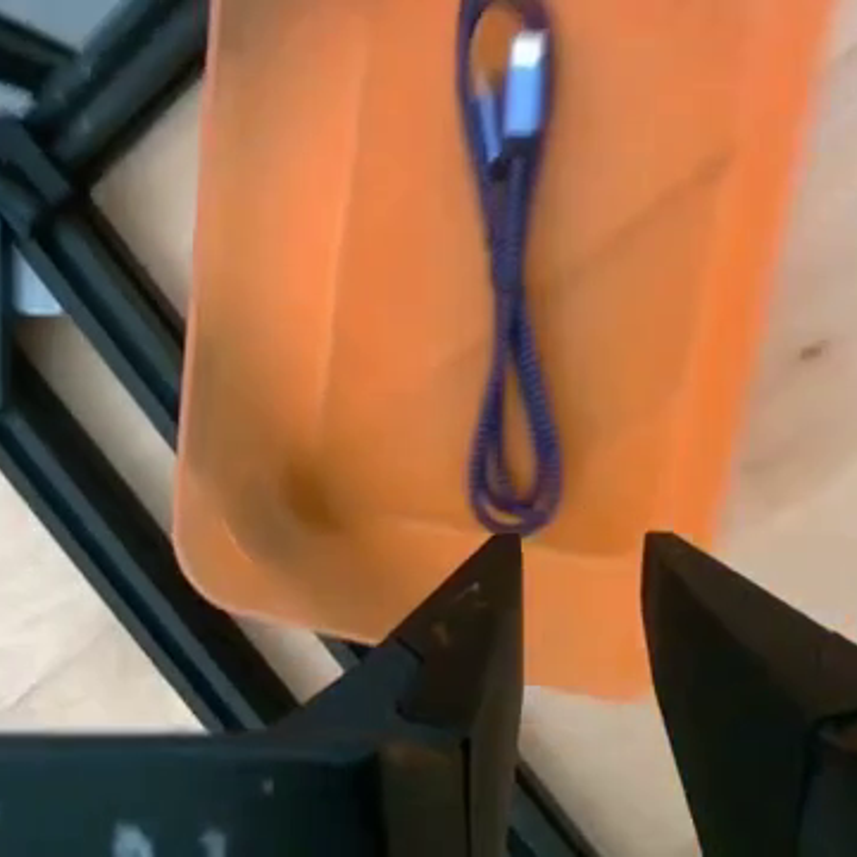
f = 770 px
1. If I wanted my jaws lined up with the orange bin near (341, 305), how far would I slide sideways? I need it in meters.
Left by 0.063 meters
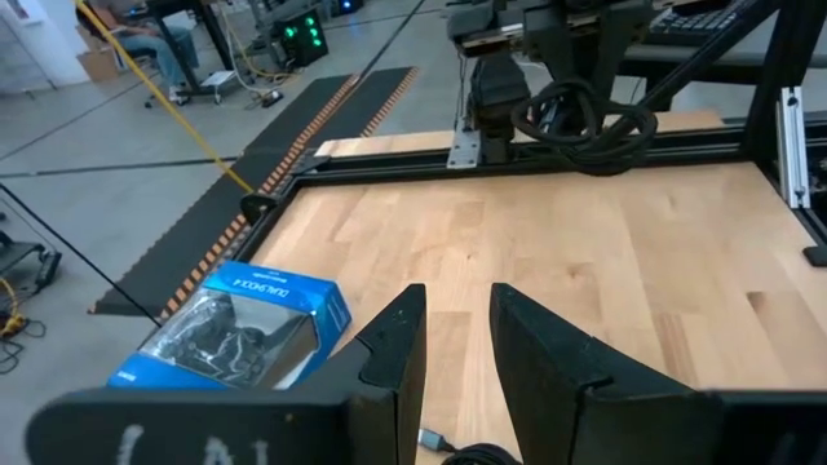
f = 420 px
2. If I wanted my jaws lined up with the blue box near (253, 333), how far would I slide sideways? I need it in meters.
Left by 0.180 meters
